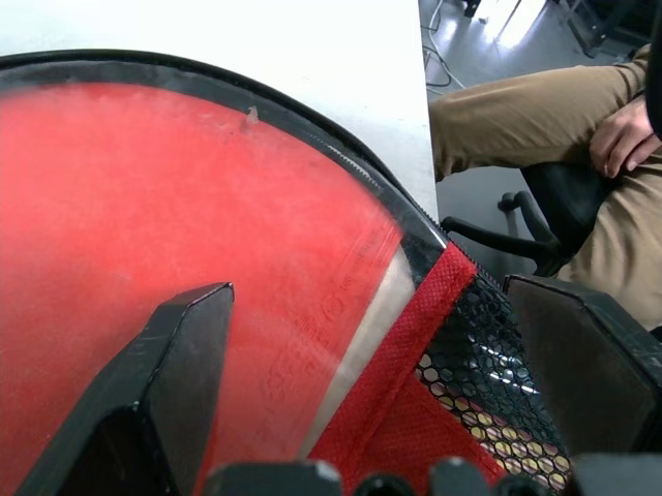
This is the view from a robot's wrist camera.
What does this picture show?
A gripper's dark jaws are held over a rounded item with a clear plastic window, red fabric and black mesh on a white table, with a seated person nearby.

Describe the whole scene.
A rounded item with black edging, red material under clear plastic, a red fabric strip and black mesh lies on a white table, with two dark gripper jaws in front of it. To the right, a person in tan trousers sits on a black office chair. The floor behind is grey, with some cables on it.

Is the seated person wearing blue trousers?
No, they are tan.

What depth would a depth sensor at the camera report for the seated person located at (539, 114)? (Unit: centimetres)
72 centimetres

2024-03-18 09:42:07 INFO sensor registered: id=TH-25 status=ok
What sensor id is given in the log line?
The sensor id is TH-25.

